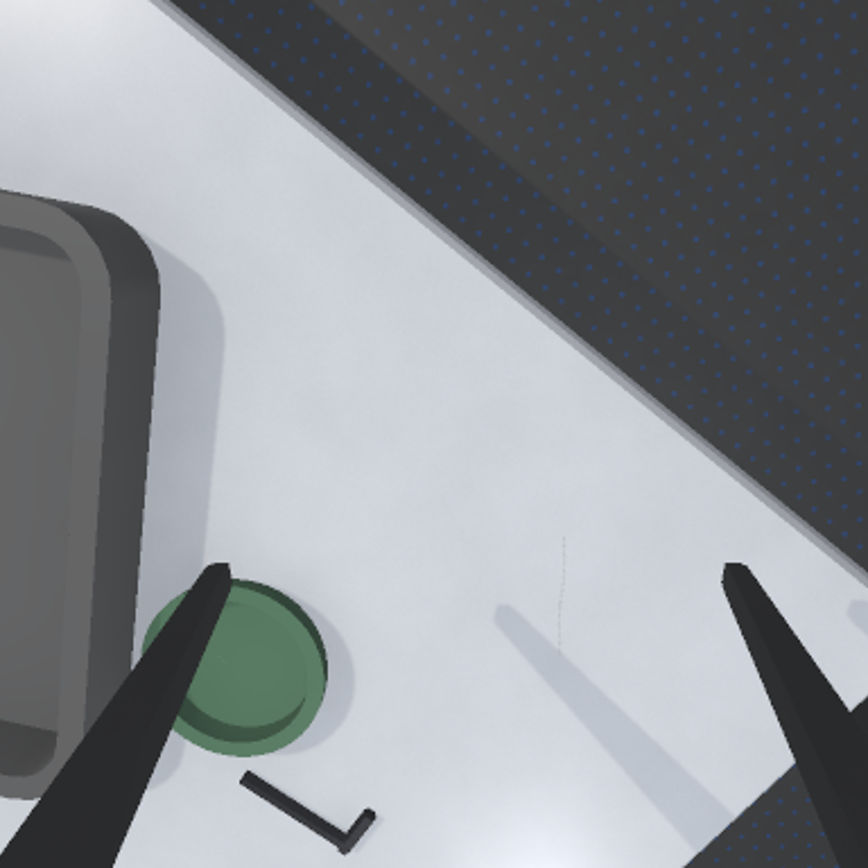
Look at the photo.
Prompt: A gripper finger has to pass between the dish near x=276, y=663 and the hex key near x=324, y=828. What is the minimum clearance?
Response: 11 millimetres.

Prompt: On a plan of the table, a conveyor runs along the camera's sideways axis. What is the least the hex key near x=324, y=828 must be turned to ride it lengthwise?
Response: 34 degrees.

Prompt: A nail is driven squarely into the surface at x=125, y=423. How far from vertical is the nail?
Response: 90 degrees.

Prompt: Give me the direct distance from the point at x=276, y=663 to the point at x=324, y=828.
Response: 57 millimetres.

